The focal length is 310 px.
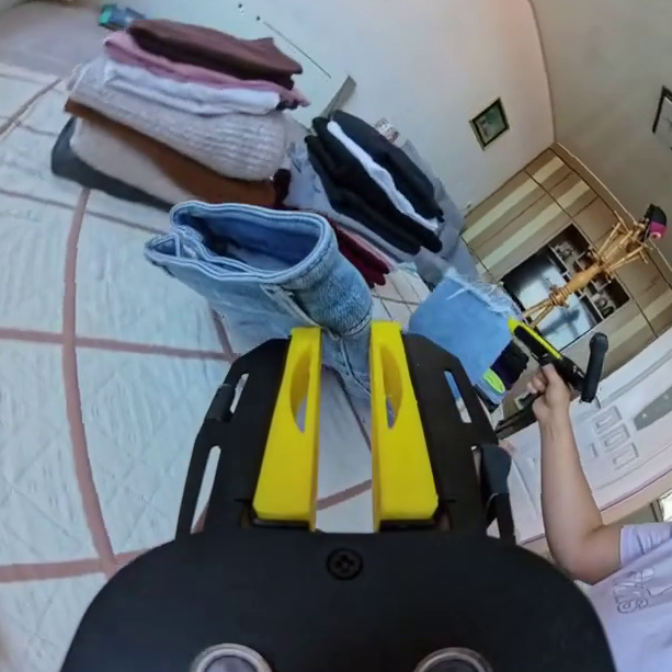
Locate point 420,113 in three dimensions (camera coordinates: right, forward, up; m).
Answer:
(0.839, 2.472, 2.169)

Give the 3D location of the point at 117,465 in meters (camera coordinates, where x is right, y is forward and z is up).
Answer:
(-0.193, 0.218, -0.116)

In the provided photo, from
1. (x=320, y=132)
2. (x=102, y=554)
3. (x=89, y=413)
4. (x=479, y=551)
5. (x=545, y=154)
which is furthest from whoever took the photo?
(x=545, y=154)

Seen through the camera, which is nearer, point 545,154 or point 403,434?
point 403,434

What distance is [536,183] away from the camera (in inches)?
144.39

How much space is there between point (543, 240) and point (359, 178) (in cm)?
441.6

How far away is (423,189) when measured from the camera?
0.662 metres

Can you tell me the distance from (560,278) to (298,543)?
4881 mm

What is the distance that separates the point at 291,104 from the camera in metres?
0.429

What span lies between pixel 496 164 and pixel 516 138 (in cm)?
48.2

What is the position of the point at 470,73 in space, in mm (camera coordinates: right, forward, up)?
(1335, 2157, 2538)

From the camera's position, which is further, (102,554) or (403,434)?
(102,554)

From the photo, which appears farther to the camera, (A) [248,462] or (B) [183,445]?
(B) [183,445]

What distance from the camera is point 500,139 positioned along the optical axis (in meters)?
3.078

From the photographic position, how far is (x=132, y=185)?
0.383 metres

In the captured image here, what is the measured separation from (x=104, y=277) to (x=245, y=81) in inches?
13.37

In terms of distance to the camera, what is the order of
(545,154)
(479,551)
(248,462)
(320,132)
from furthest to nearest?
(545,154) > (320,132) > (248,462) > (479,551)

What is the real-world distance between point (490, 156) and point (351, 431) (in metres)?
4.262

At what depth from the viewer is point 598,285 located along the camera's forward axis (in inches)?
136.27

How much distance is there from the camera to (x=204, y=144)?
1.216 feet

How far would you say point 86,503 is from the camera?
0.178m

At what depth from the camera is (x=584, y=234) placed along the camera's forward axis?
332.0 cm

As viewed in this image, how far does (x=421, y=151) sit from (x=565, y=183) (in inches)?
97.08
